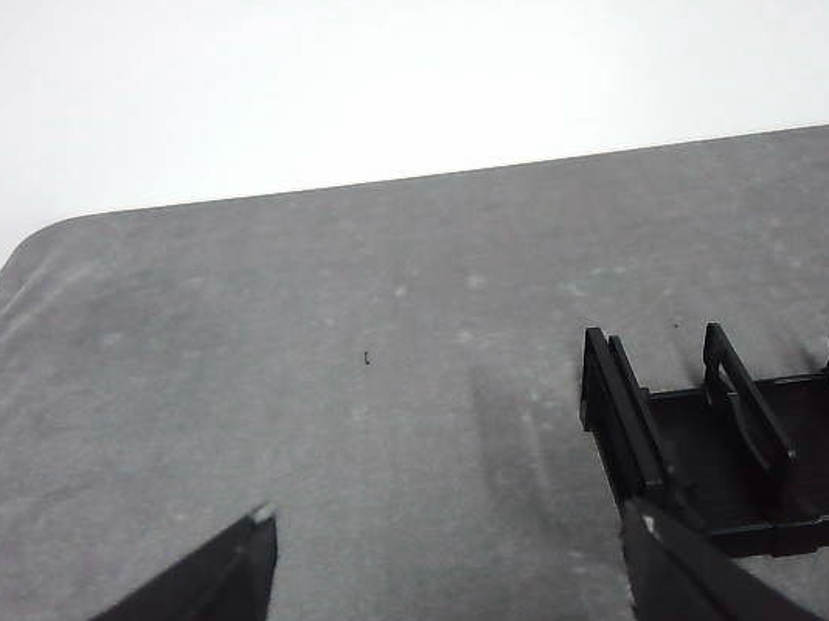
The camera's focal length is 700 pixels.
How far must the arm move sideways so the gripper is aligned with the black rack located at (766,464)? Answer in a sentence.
The left/right gap between the gripper fingers and the black rack located at (766,464) measures 170 mm right.

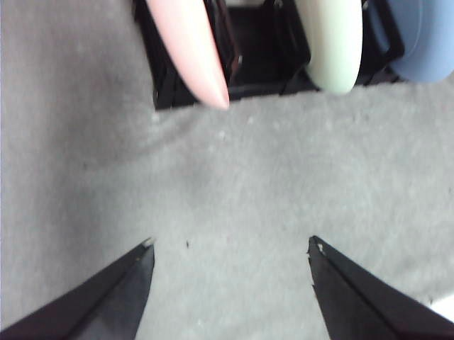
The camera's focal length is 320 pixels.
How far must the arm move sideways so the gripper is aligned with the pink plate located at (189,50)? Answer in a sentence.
The left/right gap between the gripper fingers and the pink plate located at (189,50) measures 32 mm left.

